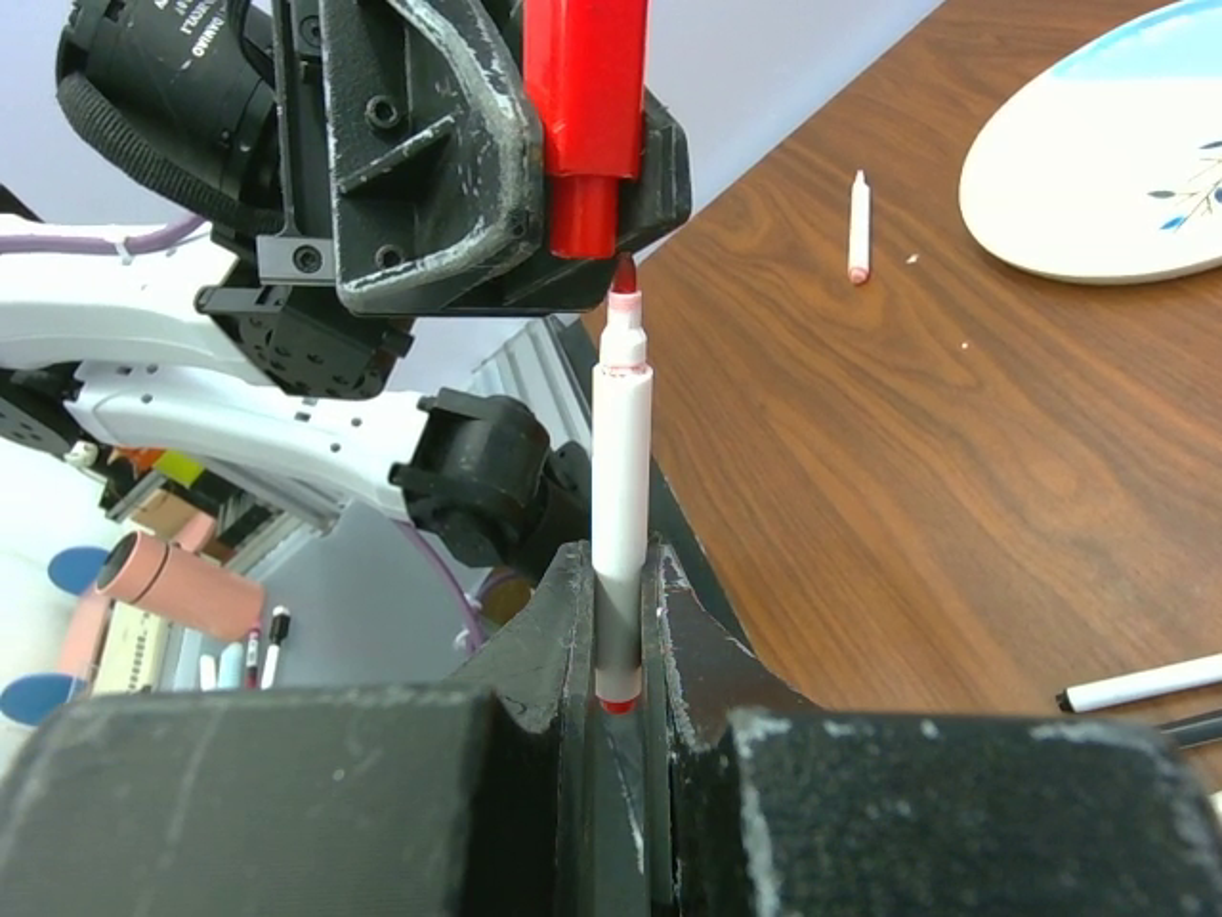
If the photo were flipped upside down, which of the white pen at pixel (621, 409) or the red pen at pixel (583, 46) would end up nearer the bottom edge? -> The red pen.
A scanner reads this picture one horizontal line at a time, beginning with the top line. Which of the white pen at pixel (621, 409) or the red pen at pixel (583, 46) does it reach first? -> The red pen.
